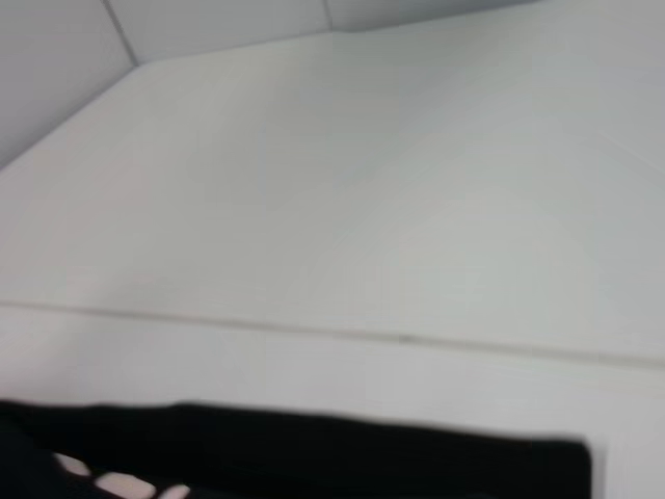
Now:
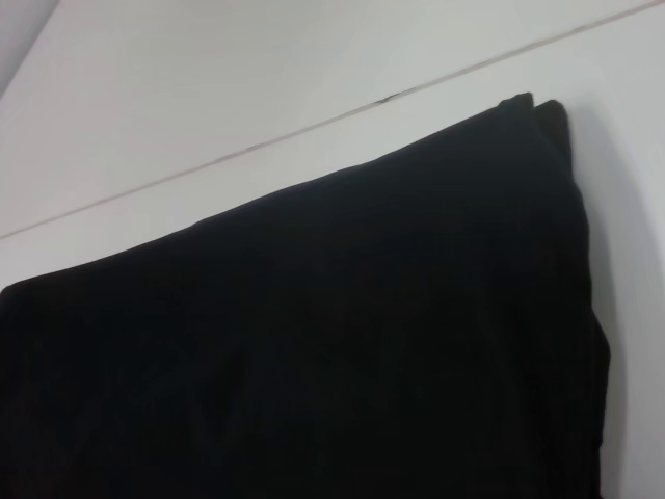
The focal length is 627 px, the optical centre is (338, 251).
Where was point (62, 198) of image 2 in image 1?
[56, 287]
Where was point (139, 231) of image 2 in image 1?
[123, 363]
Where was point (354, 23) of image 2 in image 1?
[397, 242]
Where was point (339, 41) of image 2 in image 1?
[378, 253]
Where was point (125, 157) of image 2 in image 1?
[134, 273]
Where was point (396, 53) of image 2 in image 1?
[430, 293]
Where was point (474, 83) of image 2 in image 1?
[498, 363]
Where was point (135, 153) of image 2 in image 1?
[146, 274]
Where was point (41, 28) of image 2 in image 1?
[93, 97]
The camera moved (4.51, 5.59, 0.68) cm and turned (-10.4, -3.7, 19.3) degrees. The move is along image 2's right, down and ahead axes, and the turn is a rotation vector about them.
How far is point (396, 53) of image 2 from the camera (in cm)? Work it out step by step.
In image 1: (430, 293)
Lens distortion: small
Corrected for the turn = (430, 293) rotated by (10.4, 3.7, -19.3) degrees = (462, 140)
Shift in y = 140 - 53 = 87 px
Pixels from centre = 140 - 251 = -111 px
Depth = (focal length * move down - pixels from centre * move ahead) / shift = (627 * 5.59 - (-111) * 0.68) / 87 = (3504.93 - (-75.48)) / 87 = 3580.41 / 87 = 41.2 cm
